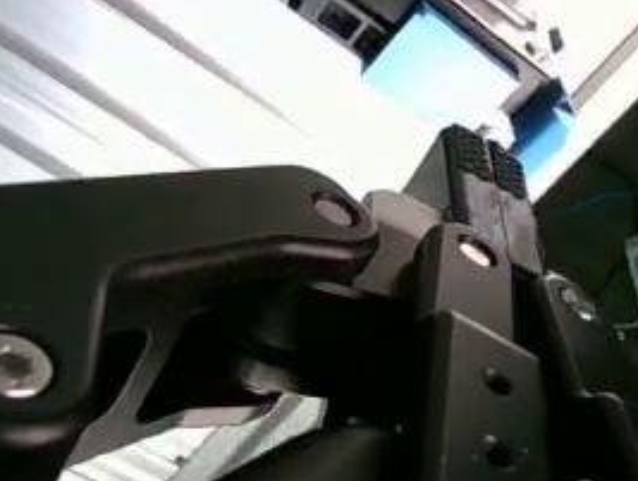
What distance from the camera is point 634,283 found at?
137.6cm

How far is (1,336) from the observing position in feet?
0.251

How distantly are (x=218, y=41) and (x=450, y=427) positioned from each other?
298 millimetres

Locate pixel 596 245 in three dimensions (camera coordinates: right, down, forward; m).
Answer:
(0.406, 0.007, 1.354)

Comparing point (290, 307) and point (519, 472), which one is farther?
point (290, 307)

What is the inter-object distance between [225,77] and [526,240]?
248 mm

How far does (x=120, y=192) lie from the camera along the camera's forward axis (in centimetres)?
9.9

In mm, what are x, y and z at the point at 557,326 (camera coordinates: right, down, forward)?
(30, 11, 118)

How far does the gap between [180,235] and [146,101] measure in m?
0.292

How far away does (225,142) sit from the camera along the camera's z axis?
15.21 inches

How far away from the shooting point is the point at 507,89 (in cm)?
18.9

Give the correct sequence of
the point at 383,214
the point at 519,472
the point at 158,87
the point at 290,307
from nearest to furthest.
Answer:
the point at 519,472, the point at 290,307, the point at 383,214, the point at 158,87

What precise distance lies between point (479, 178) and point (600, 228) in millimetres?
1248

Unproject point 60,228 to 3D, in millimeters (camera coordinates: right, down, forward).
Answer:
(-24, -1, 90)

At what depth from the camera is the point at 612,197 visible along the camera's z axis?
1312 mm

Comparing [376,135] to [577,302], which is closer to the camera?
[577,302]

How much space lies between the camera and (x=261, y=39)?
0.361 metres

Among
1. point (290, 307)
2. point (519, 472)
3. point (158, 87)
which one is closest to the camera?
point (519, 472)

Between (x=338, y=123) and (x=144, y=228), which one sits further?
(x=338, y=123)

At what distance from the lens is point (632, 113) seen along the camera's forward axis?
1235 mm

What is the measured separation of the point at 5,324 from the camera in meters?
0.077

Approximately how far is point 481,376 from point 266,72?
0.288m
